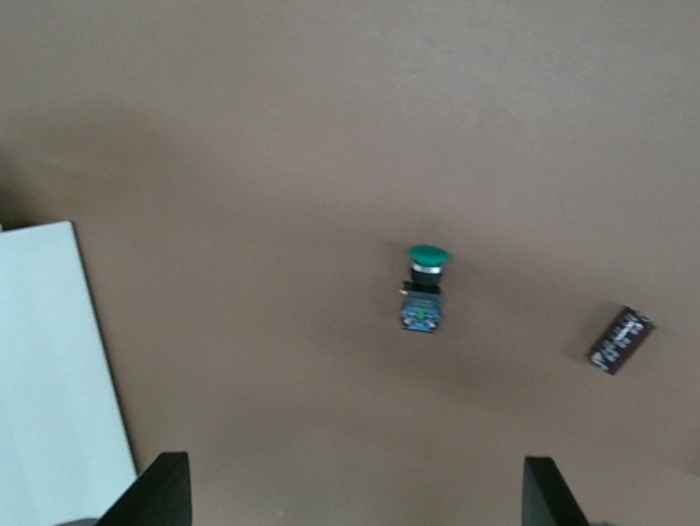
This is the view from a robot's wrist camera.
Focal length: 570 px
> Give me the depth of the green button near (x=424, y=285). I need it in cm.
53.7
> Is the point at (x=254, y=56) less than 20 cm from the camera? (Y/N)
N.
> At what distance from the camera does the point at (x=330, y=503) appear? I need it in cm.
63.9
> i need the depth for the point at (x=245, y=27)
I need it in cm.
54.1
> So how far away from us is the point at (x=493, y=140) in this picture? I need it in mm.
516
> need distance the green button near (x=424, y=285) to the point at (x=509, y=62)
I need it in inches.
8.6
